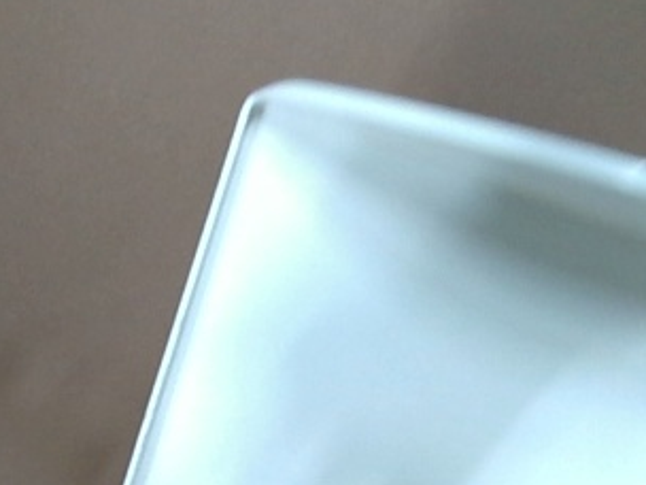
Which is at less depth: the surface at column 506, row 379 or the surface at column 145, row 332?
=> surface at column 506, row 379
In this photo, does the surface at column 568, row 49 lie less than 18 centimetres from the point the shot was taken from? (yes/no)
=> No
Work out how far the surface at column 506, row 379 is from the surface at column 568, row 49. (Unit: centimeters)
=> 19
The surface at column 426, row 294 — depth in centimeters?
=> 21
Figure out whether the surface at column 496, row 52 or the surface at column 324, row 422 is nearer the camera.
=> surface at column 324, row 422
is the camera less than 70 centimetres away from the surface at column 402, row 28
(yes/no)
=> Yes
How much distance lies between the surface at column 324, row 422 and the surface at column 402, row 28, point to point in centimeters?
=> 19
